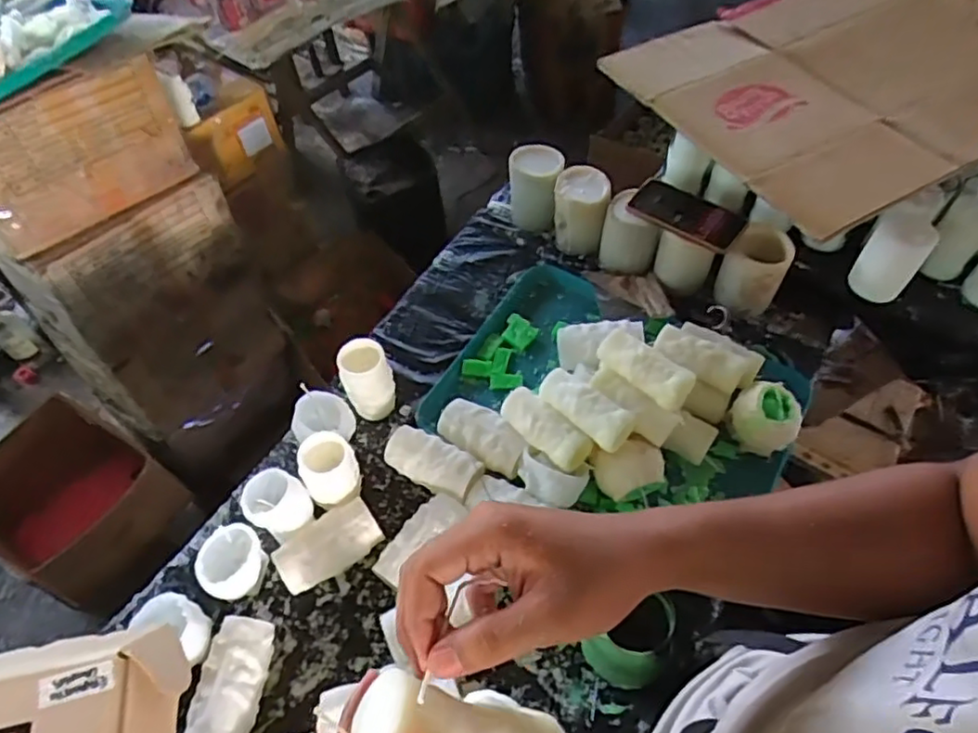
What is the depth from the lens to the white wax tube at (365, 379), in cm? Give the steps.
Edges: (351, 340), (384, 418)
Real size across the line of sight: about 11.3 cm
Size in the image = sqrt((384 - 351)^2 + (418 - 340)^2) = 85 px
Focal length: about 640 px
Distance from the camera = focal length * real size / size in the image = 640 * 11.3 / 85 = 85.1 cm
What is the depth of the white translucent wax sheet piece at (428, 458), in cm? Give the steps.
Edges: (389, 437), (473, 483)
Real size across the line of sight: about 12.0 cm
Size in the image = sqrt((473 - 389)^2 + (483 - 437)^2) = 96 px
Distance from the camera = focal length * real size / size in the image = 640 * 12.0 / 96 = 80.0 cm
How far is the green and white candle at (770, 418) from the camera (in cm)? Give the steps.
Edges: (766, 381), (766, 457)
Real size across the line of sight: about 9.4 cm
Size in the image = 457 - 381 = 76 px
Distance from the camera = focal length * real size / size in the image = 640 * 9.4 / 76 = 79.2 cm
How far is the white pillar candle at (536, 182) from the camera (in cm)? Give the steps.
Edges: (540, 144), (523, 230)
Real size across the line of sight: about 14.4 cm
Size in the image = sqrt((540 - 523)^2 + (230 - 144)^2) = 88 px
Distance from the camera = focal length * real size / size in the image = 640 * 14.4 / 88 = 104.7 cm
